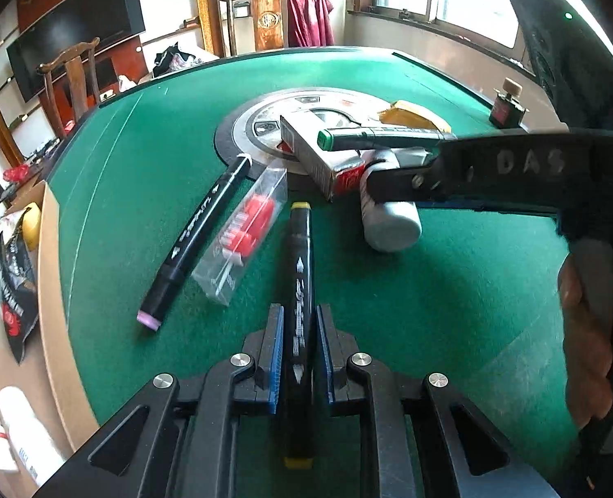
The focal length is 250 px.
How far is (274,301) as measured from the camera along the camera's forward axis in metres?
0.136

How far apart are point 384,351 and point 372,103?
0.297m

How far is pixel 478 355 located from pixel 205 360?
0.509 ft

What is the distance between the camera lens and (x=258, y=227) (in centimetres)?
14.7

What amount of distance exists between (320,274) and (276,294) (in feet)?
0.090

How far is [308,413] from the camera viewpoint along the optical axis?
0.084m

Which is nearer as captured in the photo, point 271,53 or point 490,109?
point 490,109

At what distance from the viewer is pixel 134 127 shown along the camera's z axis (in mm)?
274

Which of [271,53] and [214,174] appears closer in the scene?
[214,174]

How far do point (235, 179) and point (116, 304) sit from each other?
0.123 m

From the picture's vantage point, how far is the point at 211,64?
17.14 inches

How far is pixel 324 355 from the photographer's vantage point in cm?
8.4

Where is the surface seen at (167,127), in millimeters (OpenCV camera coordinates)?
(-175, -156, 259)

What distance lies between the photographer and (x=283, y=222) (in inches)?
6.62

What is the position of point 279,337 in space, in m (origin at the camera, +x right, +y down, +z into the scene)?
(-0.010, 0.034, 0.093)

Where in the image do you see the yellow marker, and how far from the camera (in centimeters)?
(299, 288), 12.1 centimeters

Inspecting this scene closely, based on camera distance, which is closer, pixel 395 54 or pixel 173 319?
pixel 173 319

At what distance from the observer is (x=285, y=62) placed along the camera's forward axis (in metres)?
0.415
